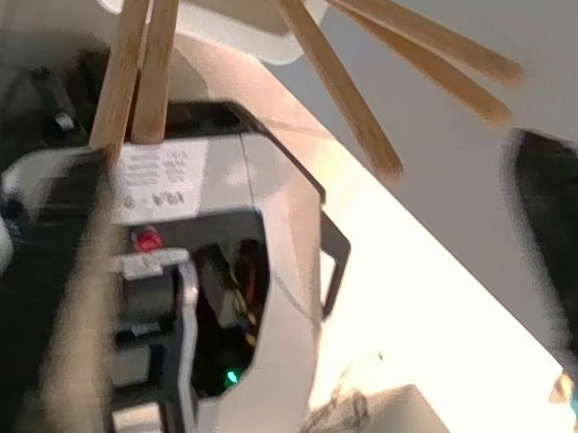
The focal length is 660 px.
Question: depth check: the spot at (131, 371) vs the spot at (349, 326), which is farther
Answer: The spot at (349, 326) is the farther one.

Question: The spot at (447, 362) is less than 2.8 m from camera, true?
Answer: Yes

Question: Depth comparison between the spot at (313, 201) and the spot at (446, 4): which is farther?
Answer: Farther: the spot at (313, 201)

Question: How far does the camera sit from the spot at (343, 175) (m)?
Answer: That's 1.100 m.

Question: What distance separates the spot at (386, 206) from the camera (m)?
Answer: Around 1.190 m.

